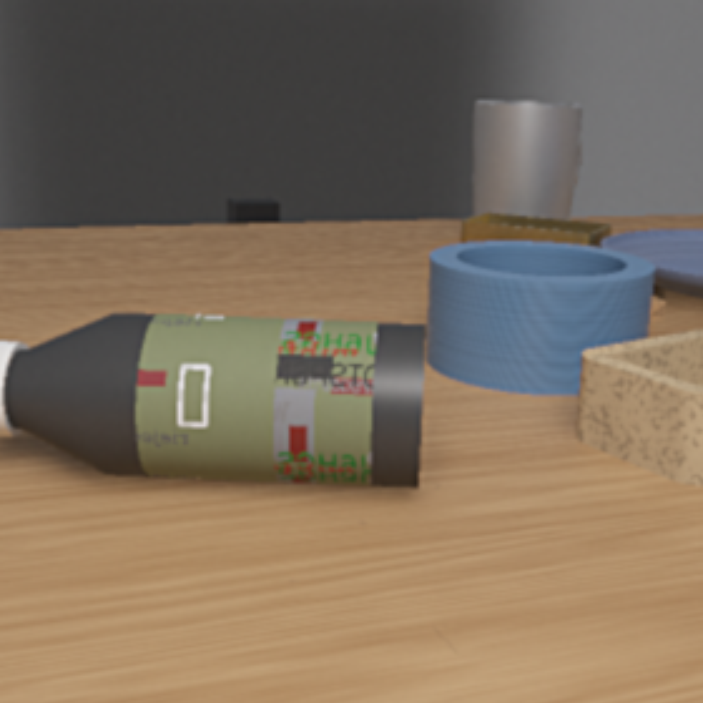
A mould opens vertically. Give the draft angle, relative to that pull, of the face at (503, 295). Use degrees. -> 0
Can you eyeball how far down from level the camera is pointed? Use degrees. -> 15
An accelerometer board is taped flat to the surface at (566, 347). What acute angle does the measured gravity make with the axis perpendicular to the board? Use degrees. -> 90
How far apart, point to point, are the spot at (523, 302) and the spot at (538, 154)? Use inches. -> 15.0
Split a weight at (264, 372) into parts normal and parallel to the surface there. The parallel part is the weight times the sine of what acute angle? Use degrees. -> 54
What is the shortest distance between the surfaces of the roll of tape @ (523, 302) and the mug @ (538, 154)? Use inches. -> 11.0
